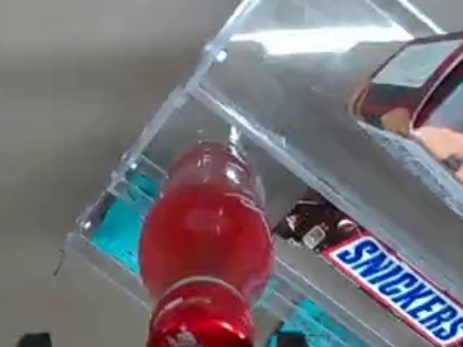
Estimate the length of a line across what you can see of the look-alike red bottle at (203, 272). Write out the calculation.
Actual span ≈ 4.2 cm
Edges: (141, 272), (269, 272)
Apparent span = 269 − 141 = 128 px
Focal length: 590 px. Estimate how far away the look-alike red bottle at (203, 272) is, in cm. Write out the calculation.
Distance from the camera = focal length × actual span ÷ apparent span = 590 × 4.2 ÷ 128 = 19.4 cm
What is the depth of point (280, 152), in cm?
25.0
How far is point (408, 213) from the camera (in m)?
0.254
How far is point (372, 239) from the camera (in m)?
0.309
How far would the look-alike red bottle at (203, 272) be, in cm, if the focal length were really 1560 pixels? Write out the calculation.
Distance from the camera = focal length × actual span ÷ apparent span = 1560 × 4.2 ÷ 128 = 51.2 cm
